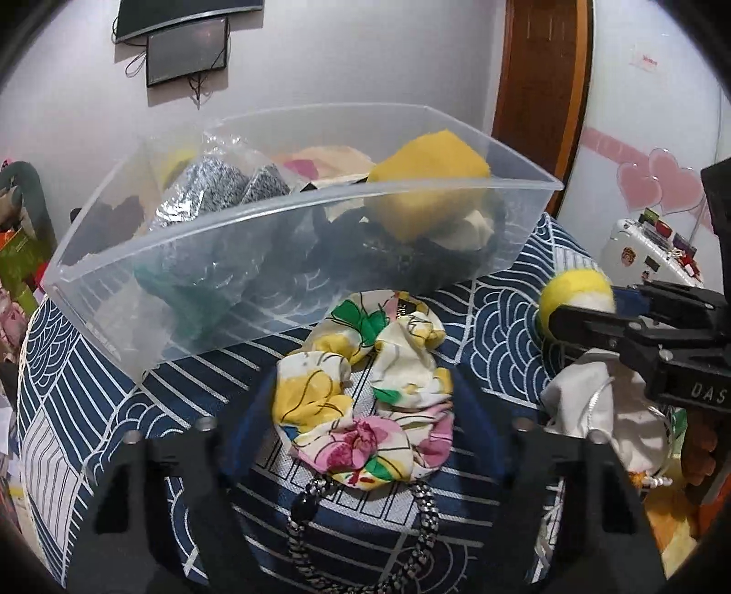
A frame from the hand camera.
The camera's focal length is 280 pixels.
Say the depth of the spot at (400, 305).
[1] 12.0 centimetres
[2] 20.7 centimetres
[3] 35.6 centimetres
1
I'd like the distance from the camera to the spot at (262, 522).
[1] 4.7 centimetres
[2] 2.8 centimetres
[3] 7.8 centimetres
3
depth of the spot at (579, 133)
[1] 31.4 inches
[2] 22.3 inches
1
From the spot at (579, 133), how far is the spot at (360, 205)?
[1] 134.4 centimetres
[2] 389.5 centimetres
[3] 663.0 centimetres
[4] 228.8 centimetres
1
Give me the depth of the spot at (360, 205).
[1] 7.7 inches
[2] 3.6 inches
2
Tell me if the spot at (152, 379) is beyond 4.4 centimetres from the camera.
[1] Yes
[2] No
1
